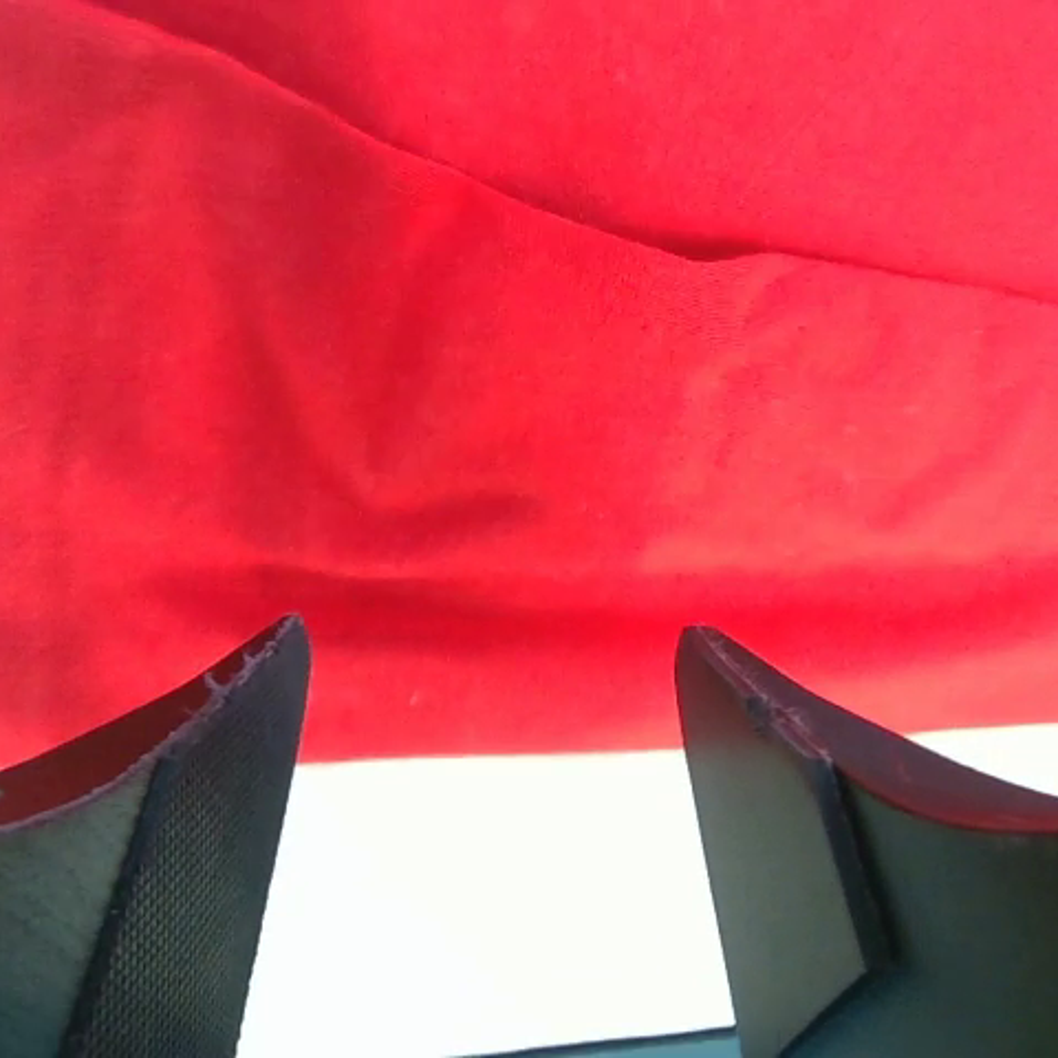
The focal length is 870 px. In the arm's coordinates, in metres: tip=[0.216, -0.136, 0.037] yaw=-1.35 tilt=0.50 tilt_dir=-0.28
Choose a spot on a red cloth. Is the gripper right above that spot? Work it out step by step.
Red cloth: pixel (512, 342)
Going straight down, the gripper lands at: (459, 557)
Offset right in the picture ~ 0.011 m
Offset up in the picture ~ 0.044 m
Picture right, in the arm's axes = (cos(yaw), sin(yaw)) = (cos(-1.35), sin(-1.35)) = (0.219, -0.976)
Picture up, in the arm's axes = (-sin(yaw), cos(yaw)) = (0.976, 0.219)
Move = offset right * picture right + offset up * picture up = 0.011 * (0.219, -0.976) + 0.044 * (0.976, 0.219) = (0.045, -0.001) m
New position = tip + move = (0.216, -0.136) + (0.045, -0.001) = (0.261, -0.137) m
Distance to move = sqrt(0.045**2 + (-0.001)**2) = 0.045 m
Lined up (within 0.02 m)? 0.045 >= 0.02, so no
